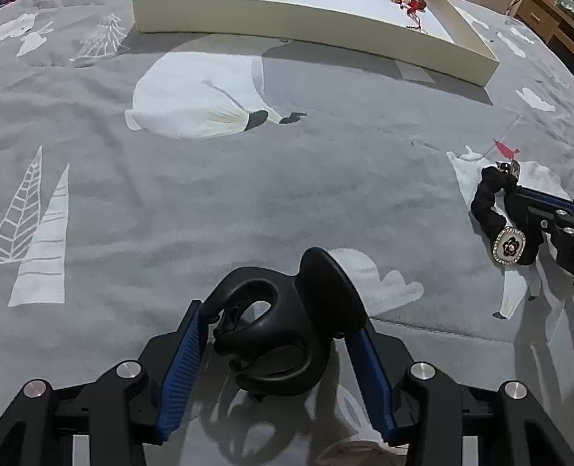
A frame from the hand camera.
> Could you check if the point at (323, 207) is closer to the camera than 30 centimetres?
Yes.
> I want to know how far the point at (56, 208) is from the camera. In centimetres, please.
~14.3 centimetres.
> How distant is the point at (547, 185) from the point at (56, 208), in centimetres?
~35.0 centimetres.
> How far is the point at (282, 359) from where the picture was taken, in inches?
~3.8 inches.
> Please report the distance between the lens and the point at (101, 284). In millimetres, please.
~131 millimetres.
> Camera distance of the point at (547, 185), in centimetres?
~21.4 centimetres.
